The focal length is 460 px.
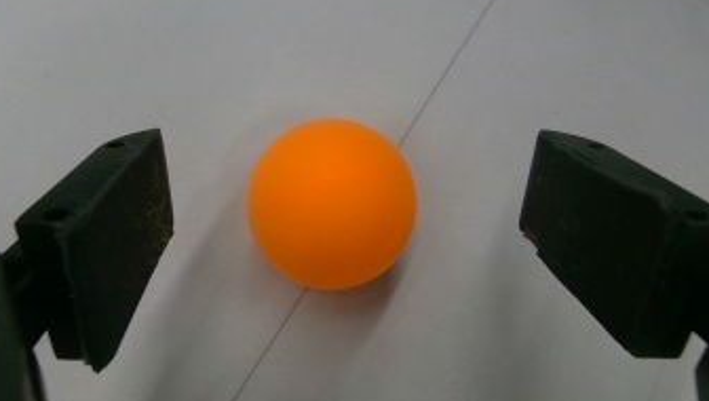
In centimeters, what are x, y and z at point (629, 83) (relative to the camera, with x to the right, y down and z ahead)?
(9.2, -3.9, 16.0)

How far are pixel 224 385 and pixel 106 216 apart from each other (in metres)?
0.058

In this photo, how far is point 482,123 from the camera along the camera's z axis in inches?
5.75

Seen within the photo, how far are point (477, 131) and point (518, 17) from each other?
0.049 meters

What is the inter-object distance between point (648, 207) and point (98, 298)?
8.9 cm

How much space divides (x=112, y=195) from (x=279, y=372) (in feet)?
0.206

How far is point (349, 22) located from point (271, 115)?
0.043 metres

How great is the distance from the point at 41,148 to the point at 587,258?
0.138m

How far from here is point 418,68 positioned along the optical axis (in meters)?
0.149

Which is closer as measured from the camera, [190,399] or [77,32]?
[190,399]

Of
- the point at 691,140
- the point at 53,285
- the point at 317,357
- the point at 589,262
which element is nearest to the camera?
the point at 53,285

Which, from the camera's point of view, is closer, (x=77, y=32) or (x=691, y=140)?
(x=77, y=32)

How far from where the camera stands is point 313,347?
0.117 m

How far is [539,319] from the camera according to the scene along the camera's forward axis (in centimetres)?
12.9

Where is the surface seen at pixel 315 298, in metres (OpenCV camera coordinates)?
(-0.011, 0.026, 0.121)

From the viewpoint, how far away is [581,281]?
91mm

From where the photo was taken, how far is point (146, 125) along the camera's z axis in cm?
12.9

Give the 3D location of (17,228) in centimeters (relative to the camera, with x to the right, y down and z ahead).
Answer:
(-5.0, 0.4, 6.4)

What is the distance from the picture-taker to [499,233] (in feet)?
0.443

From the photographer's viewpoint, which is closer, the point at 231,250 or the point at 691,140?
the point at 231,250

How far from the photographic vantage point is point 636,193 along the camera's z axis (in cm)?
7.7

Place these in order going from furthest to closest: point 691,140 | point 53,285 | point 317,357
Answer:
point 691,140
point 317,357
point 53,285

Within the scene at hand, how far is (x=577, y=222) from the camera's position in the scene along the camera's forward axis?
0.091 meters
